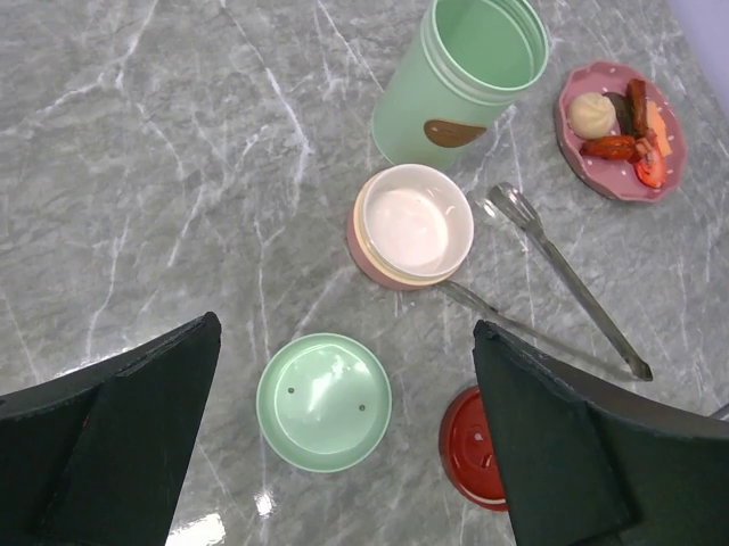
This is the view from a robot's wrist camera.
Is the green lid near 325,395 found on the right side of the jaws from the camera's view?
no
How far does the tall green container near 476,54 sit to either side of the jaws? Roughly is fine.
109 mm to the right
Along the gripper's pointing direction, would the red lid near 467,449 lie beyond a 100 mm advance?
no
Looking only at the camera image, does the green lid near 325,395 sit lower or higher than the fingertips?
lower
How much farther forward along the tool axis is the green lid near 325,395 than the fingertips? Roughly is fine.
86 mm
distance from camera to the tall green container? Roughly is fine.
420 mm
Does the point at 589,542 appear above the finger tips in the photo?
no
